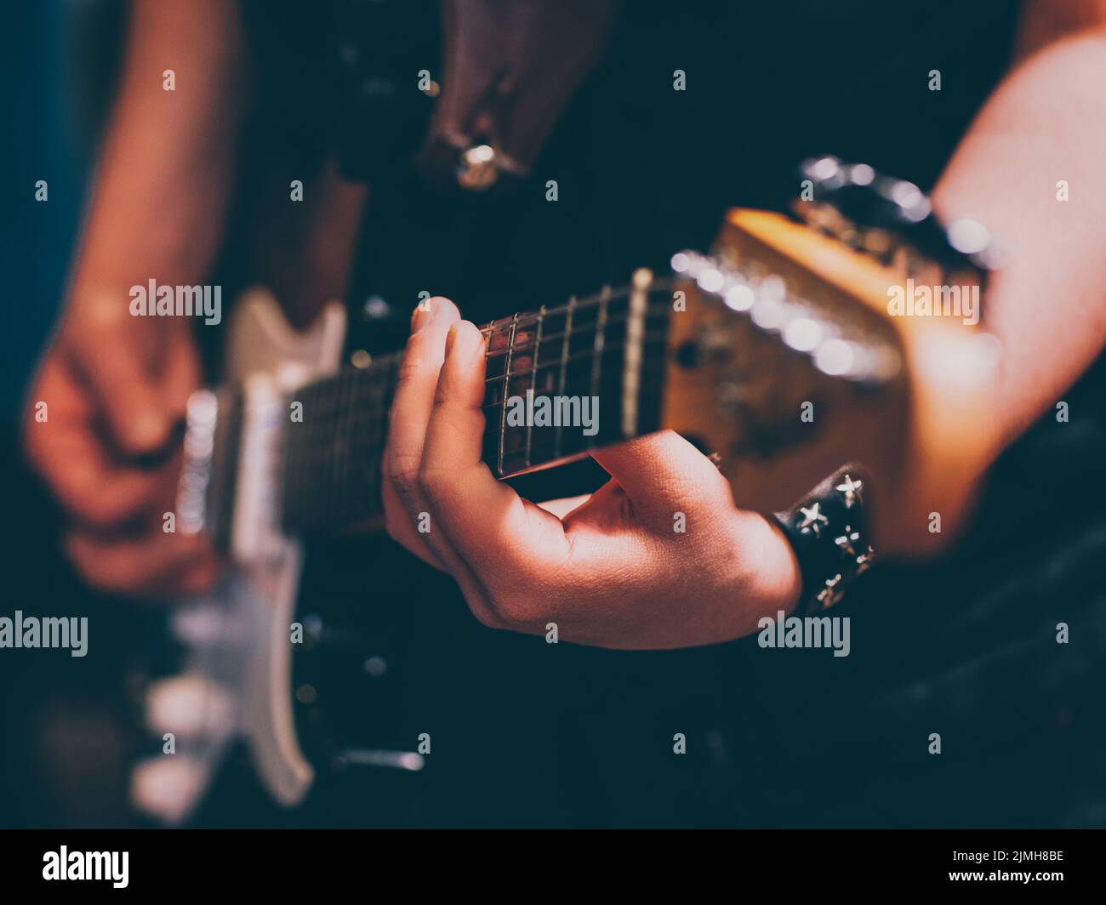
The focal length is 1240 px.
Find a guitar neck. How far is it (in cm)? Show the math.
Position in the image: (524, 401)
Edges: (279, 480), (664, 341)
Size in pixels = sqrt((664 - 279)^2 + (480 - 341)^2) = 409 px
Physical size ≈ 17.0 cm
Depth = focal length * physical size / size in pixels = 1240 * 17.0 / 409 = 51.5 cm
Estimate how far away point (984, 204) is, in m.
0.602
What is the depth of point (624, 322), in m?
0.486
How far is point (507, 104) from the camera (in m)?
0.672
